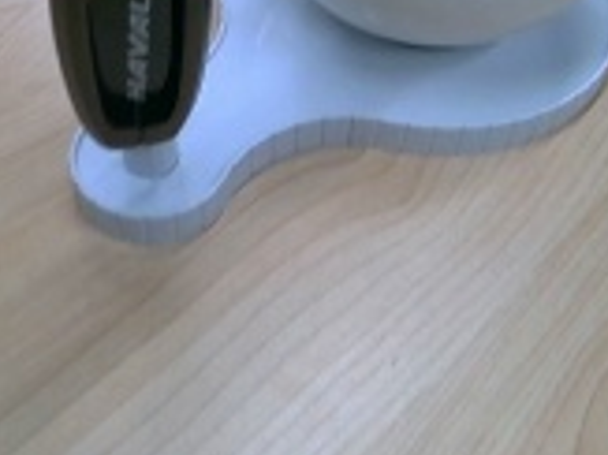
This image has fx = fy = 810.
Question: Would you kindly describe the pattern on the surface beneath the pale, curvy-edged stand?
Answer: It has a light brown wood-grain pattern with streaks running diagonally.

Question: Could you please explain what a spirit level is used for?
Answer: A spirit level is used to check whether a surface is perfectly horizontal or vertical.

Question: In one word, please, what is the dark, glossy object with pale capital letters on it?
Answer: Fob

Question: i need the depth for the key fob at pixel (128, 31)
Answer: Around 20.0 cm.

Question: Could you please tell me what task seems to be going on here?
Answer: A car key fob seems to be being placed on, or picked up from, a pale stand on a table.

